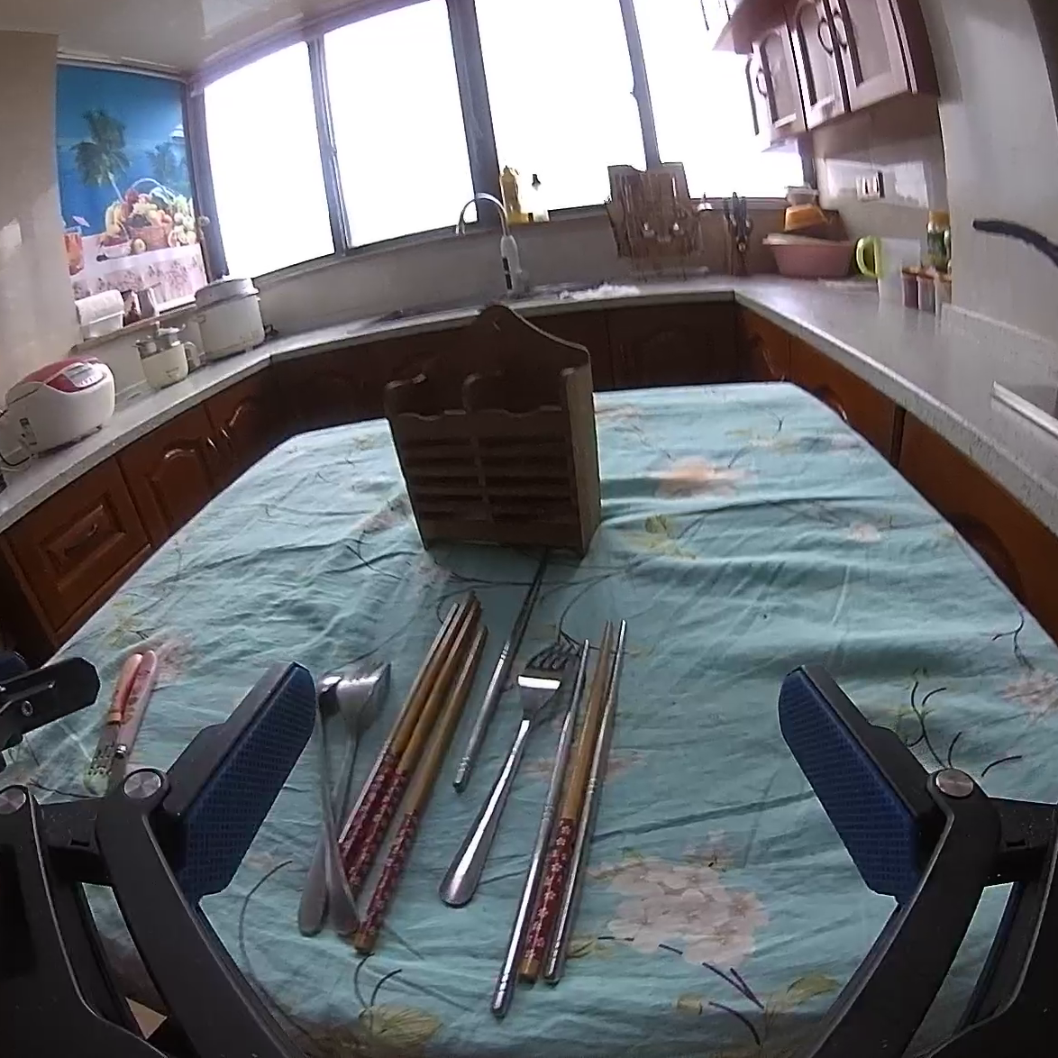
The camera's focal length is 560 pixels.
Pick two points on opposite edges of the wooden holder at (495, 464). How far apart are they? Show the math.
Real size ≈ 17.9 cm
Edge pixels: (481, 310), (500, 547)
Size in pixels = √((500 - 481)² + (547 - 310)²) = 238 px
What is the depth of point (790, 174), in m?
1.671
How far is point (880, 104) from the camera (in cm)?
74.8
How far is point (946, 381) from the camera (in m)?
0.504
